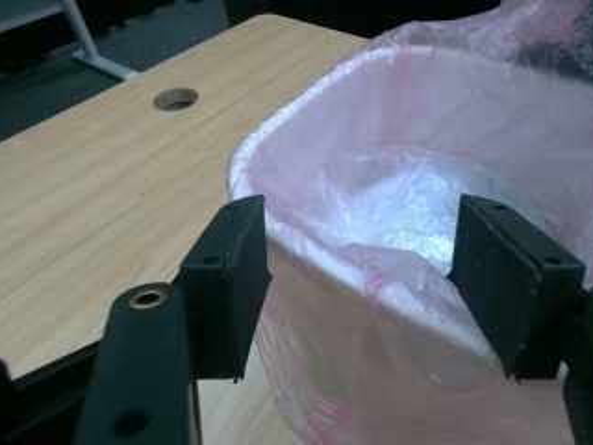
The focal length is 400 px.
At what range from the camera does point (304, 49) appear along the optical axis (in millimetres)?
534

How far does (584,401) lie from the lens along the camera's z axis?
0.060 meters

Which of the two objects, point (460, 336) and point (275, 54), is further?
point (275, 54)

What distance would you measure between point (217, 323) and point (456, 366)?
5.7 cm

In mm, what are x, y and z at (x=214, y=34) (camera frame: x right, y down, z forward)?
(-432, -997, 2169)

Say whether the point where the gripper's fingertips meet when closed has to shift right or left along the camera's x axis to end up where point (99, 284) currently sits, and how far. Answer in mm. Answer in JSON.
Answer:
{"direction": "left", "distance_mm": 157}

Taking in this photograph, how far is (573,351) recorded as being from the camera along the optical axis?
6.5cm

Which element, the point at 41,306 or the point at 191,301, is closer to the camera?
the point at 191,301

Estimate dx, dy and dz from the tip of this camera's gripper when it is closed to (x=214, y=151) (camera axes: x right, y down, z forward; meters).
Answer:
(-0.097, -0.076, 0.281)

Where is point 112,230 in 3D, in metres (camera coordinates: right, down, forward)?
(-0.145, 0.007, 0.330)

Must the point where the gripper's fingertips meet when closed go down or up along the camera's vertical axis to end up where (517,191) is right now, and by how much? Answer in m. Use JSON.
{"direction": "up", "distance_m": 0.027}

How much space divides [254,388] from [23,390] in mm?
184

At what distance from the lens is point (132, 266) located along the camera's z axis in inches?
11.96

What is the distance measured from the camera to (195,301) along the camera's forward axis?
76mm

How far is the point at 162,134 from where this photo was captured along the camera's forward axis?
418mm

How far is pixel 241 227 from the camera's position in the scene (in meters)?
0.090

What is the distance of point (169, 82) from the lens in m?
0.494

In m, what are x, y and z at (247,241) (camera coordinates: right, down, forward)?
(-0.010, 0.004, 0.088)

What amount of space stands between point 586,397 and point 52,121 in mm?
511

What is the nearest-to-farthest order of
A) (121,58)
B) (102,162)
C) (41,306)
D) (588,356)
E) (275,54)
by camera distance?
1. (588,356)
2. (41,306)
3. (102,162)
4. (275,54)
5. (121,58)

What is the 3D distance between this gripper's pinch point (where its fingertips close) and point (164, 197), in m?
0.276

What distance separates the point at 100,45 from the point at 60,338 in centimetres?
229.0

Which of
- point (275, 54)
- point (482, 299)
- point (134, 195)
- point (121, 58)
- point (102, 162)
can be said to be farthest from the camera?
point (121, 58)

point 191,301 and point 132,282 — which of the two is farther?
point 132,282

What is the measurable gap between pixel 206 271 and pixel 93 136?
408 mm

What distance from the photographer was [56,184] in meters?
0.375
